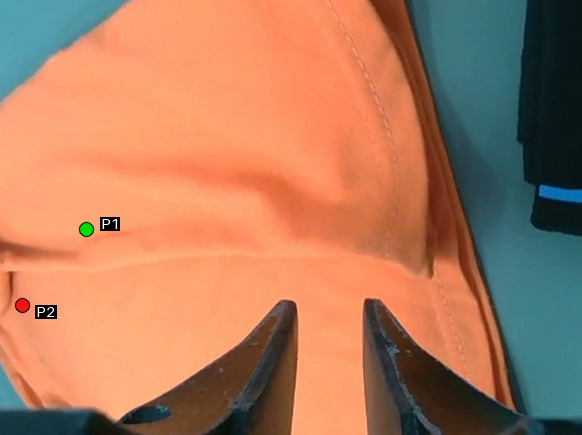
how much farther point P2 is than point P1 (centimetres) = 14.8
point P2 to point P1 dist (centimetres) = 19.9
